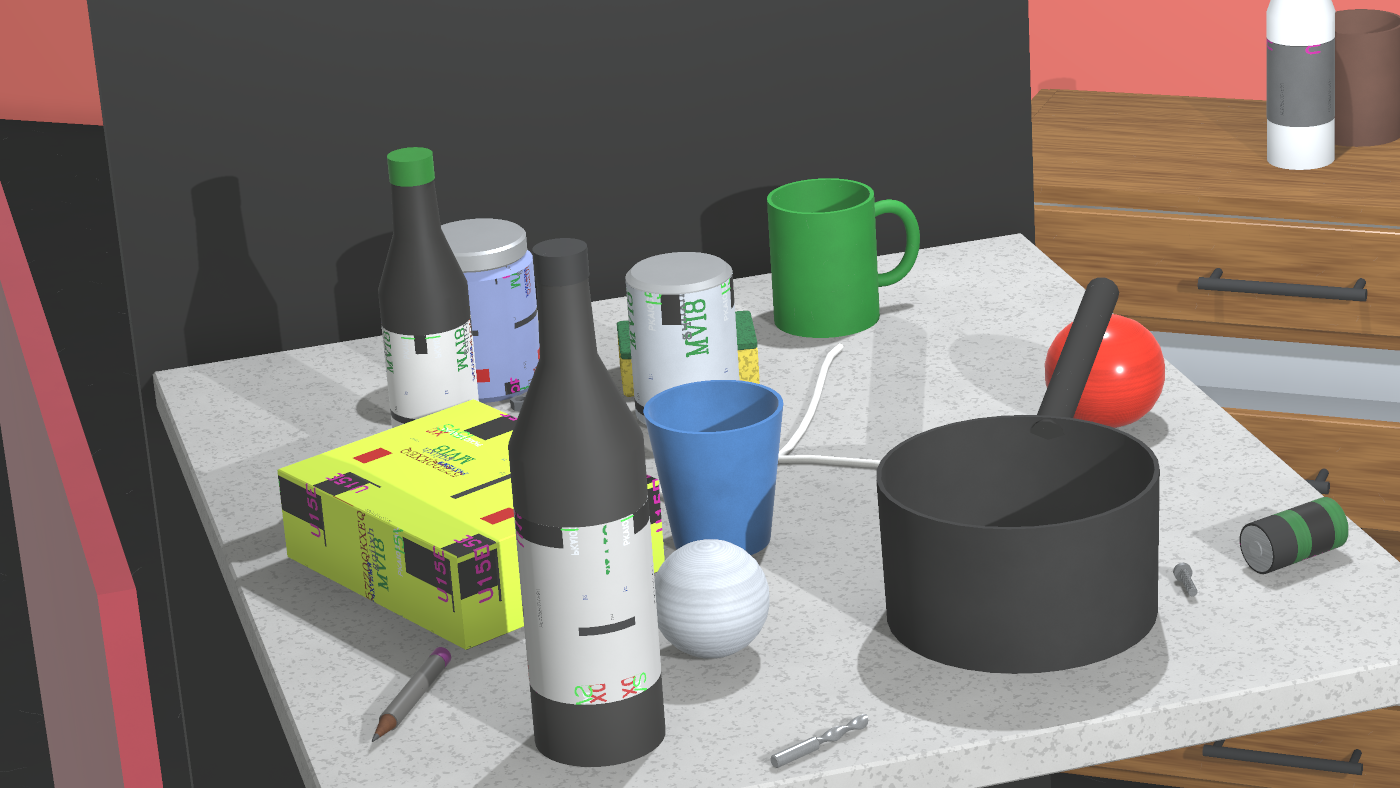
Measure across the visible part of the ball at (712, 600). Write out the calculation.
Actual size ≈ 7.0 cm
Opposite edges: (708, 539), (717, 657)
Size in pixels = √((717 − 708)² + (657 − 539)²) = 118 px
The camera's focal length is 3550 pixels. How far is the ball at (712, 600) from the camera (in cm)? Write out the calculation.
Depth = focal length × actual size / size in pixels = 3550 × 7.0 / 118 = 210.6 cm
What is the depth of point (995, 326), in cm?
261.2
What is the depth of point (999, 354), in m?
2.561
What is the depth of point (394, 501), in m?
2.229
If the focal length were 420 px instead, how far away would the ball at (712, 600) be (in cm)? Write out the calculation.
Depth = focal length × actual size / size in pixels = 420 × 7.0 / 118 = 24.9 cm
